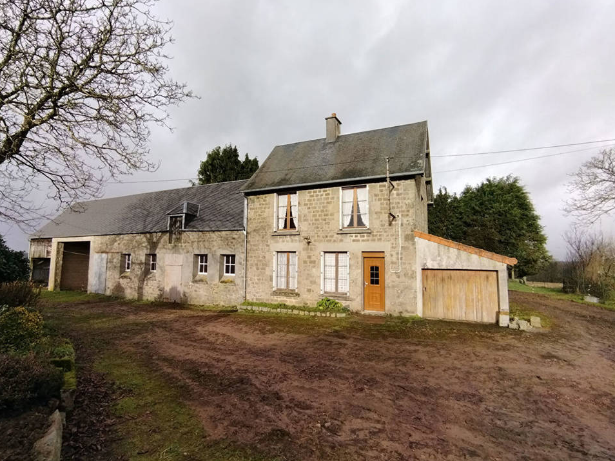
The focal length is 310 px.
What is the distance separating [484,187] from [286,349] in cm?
3093

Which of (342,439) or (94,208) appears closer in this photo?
(342,439)

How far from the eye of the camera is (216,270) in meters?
16.1

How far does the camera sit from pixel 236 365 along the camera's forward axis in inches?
279

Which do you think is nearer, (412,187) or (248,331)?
(248,331)

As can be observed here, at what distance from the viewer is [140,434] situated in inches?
167

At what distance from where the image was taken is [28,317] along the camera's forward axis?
253 inches

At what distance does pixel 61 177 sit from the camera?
847 cm

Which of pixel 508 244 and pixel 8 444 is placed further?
pixel 508 244

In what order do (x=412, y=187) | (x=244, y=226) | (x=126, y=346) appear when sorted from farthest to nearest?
(x=244, y=226), (x=412, y=187), (x=126, y=346)

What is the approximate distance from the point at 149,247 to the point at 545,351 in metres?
18.8

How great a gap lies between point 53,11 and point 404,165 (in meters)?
12.1

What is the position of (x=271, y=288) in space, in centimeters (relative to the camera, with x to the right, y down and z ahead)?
(-176, 274, 1479)

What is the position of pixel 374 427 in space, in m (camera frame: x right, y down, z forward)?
(0.97, 2.87, 4.63)

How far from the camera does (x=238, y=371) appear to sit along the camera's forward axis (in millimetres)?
6704

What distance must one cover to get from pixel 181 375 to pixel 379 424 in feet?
13.3

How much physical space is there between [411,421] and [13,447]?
16.3 ft

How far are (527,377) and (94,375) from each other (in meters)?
8.95

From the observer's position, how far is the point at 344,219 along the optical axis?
13907 millimetres

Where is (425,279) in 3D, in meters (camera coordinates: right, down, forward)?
(4.67, 1.95, 12.56)

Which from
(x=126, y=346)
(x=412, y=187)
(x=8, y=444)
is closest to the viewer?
(x=8, y=444)

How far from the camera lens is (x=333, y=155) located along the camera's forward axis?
15589 millimetres

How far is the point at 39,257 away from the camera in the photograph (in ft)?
78.3
